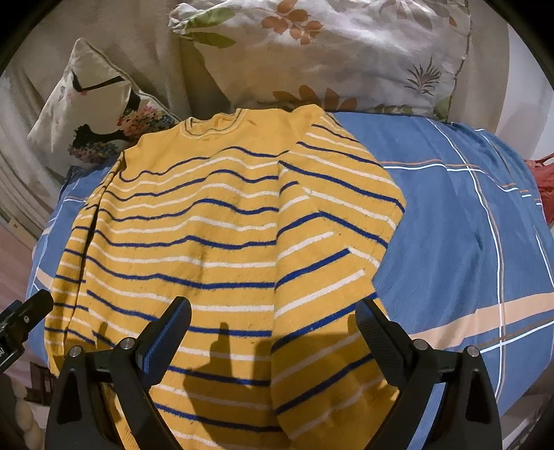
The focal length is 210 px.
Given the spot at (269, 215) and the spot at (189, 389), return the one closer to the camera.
spot at (189, 389)
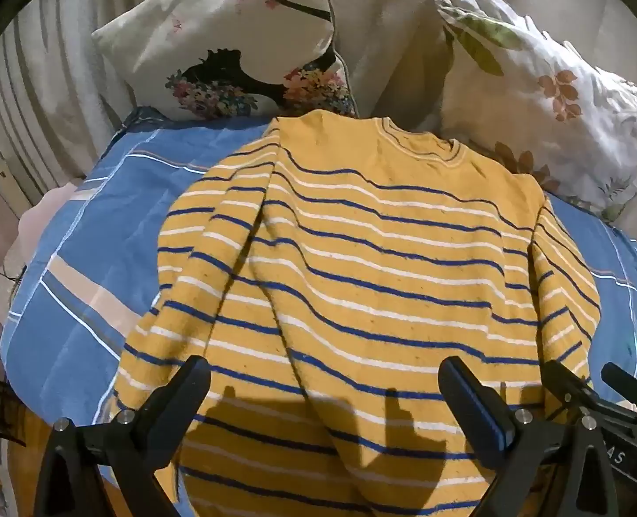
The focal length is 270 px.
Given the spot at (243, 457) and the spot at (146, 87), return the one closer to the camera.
spot at (243, 457)
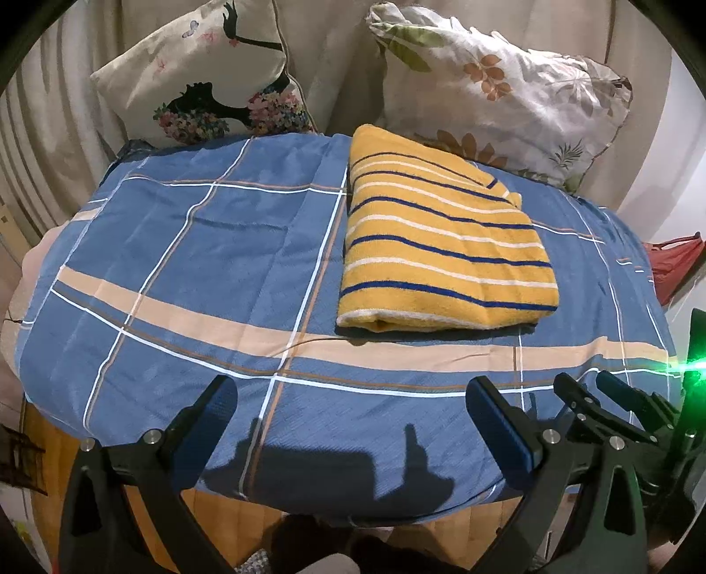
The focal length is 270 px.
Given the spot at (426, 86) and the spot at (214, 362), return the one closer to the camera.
spot at (214, 362)
